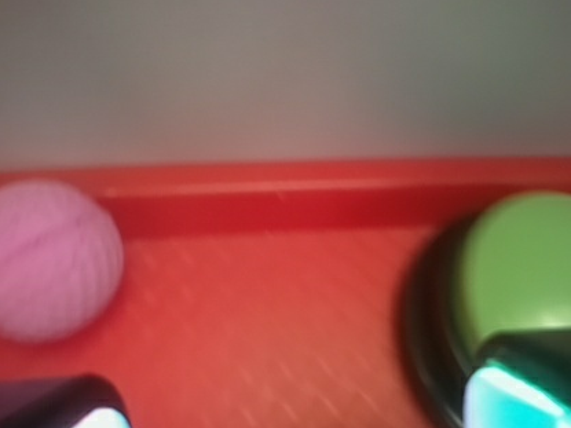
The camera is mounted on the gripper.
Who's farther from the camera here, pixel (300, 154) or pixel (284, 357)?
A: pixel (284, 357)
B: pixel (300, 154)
B

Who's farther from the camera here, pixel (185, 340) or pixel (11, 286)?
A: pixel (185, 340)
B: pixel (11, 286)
A

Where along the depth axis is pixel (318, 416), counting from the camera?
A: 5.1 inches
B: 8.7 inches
A

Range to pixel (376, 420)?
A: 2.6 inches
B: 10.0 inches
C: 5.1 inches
C

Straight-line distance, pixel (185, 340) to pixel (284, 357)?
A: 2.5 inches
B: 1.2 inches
B

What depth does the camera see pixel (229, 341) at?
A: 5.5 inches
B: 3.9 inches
A

